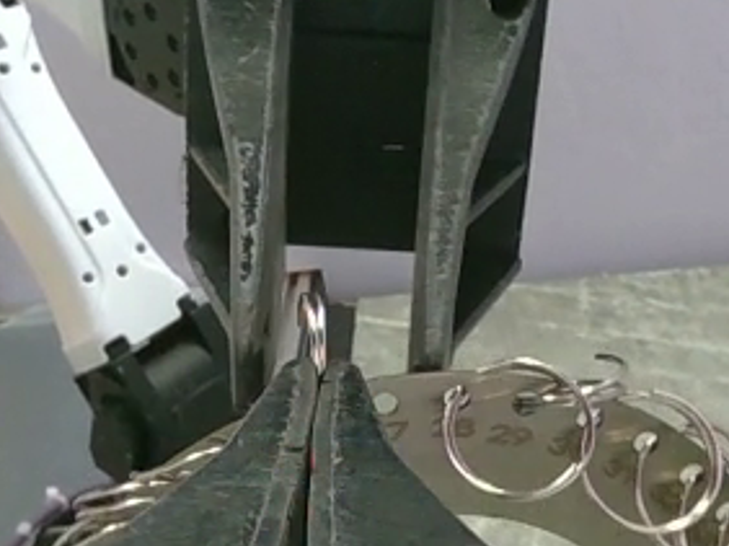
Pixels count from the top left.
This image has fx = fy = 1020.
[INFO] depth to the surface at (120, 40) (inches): 14.4
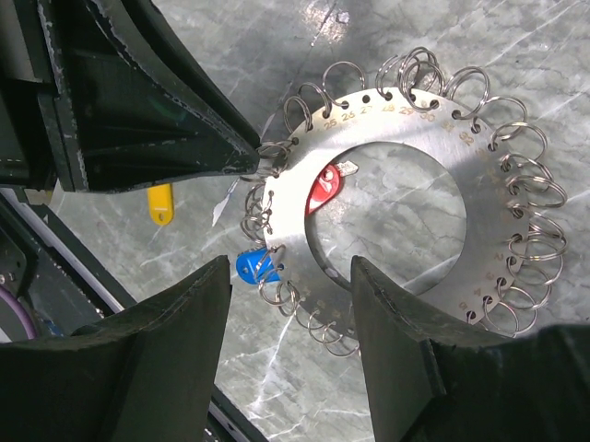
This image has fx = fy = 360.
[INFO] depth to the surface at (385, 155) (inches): 7.6
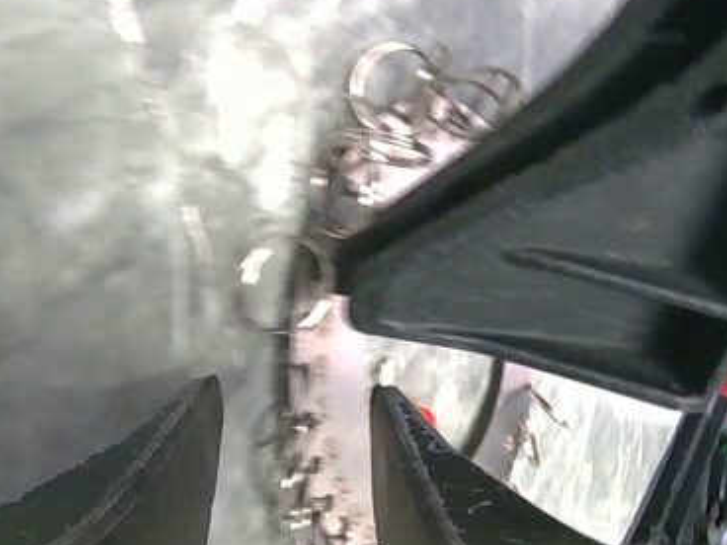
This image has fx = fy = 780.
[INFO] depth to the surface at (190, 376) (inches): 6.1
